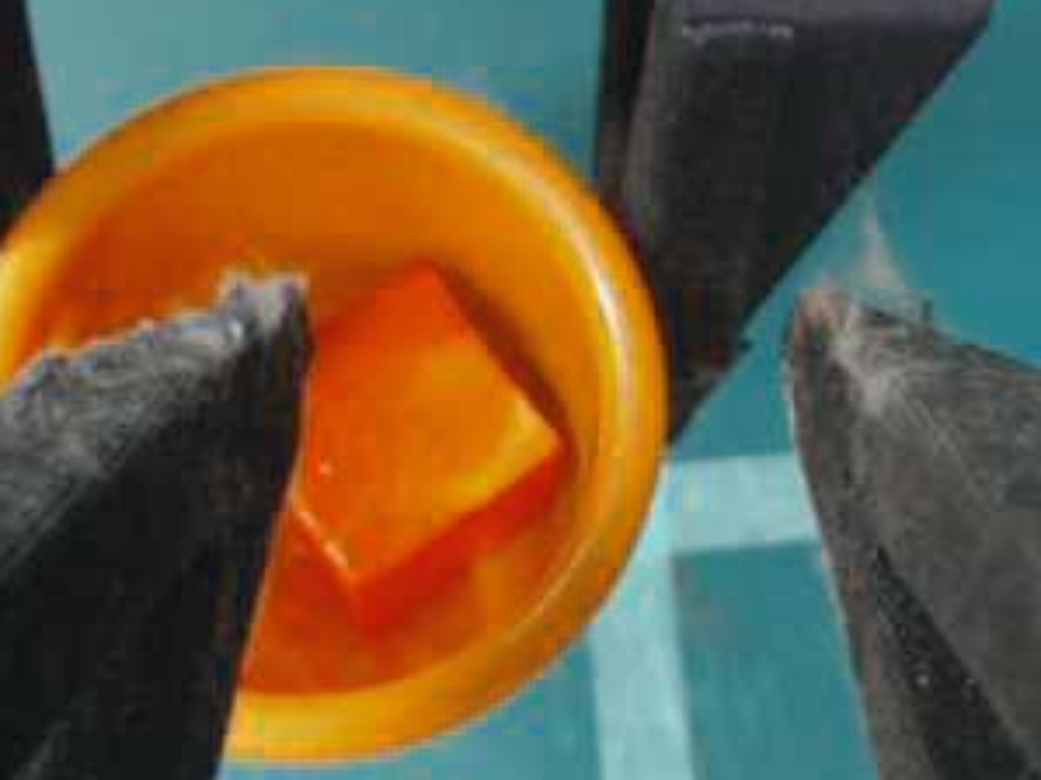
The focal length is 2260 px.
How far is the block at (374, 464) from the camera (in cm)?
17.6
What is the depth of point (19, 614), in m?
0.101
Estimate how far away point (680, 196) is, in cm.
15.9
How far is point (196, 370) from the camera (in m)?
0.133
